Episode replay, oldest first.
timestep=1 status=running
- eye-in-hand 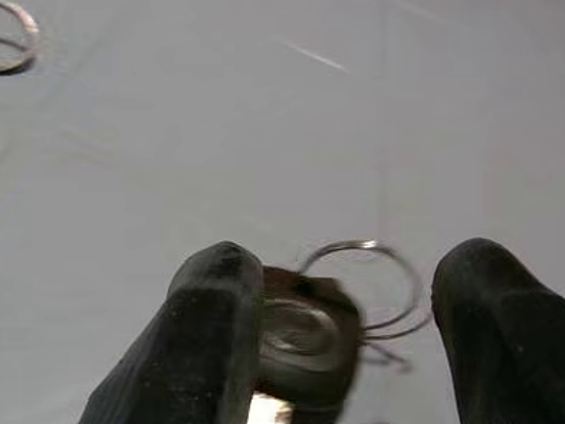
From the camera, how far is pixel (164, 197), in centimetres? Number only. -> 16.3
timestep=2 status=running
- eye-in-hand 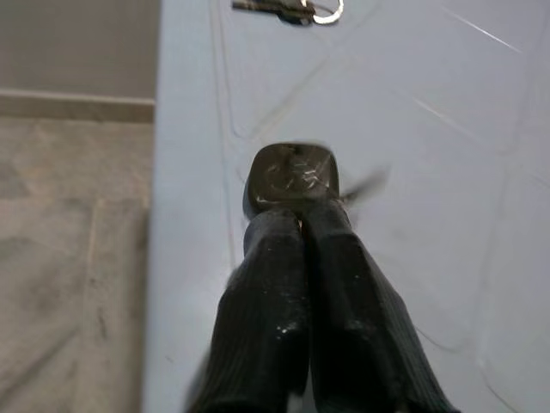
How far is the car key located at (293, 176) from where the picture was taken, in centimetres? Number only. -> 12.5
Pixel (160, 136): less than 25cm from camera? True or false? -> True.
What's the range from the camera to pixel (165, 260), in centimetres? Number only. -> 10.9
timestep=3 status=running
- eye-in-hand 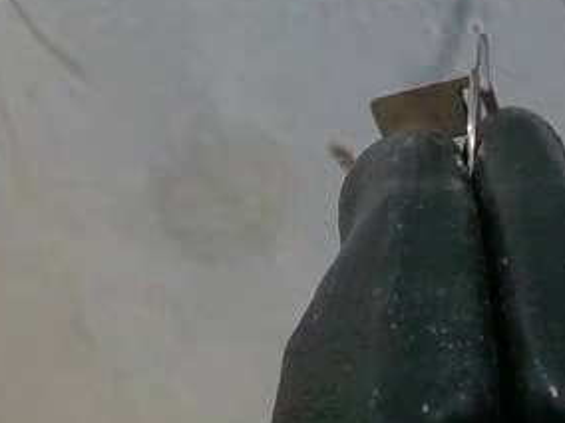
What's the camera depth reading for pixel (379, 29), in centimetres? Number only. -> 20.4
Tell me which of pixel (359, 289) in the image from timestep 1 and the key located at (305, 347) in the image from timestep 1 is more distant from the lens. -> pixel (359, 289) in the image from timestep 1
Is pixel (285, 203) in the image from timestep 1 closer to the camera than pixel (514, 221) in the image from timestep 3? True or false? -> False.
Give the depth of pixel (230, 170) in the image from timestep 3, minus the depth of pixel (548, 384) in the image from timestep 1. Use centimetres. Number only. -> 21.1
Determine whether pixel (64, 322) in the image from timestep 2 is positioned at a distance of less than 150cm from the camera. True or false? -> True.
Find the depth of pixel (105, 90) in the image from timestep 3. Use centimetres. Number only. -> 30.0
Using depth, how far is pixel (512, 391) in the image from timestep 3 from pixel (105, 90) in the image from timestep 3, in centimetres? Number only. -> 25.9
